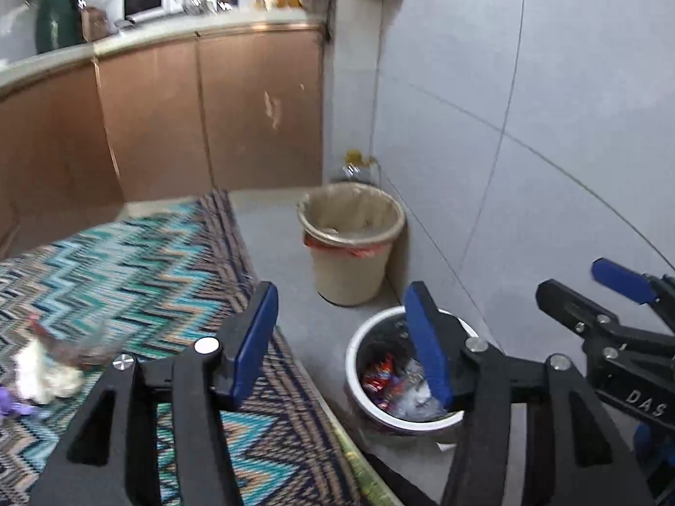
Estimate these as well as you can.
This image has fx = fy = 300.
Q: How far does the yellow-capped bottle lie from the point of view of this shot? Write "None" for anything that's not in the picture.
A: Approximately 91.4 cm
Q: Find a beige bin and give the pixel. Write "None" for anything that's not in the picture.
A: x=351, y=244
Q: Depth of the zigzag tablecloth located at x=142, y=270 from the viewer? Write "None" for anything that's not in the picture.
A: Approximately 29.9 cm
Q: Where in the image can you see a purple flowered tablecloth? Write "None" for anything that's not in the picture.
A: None
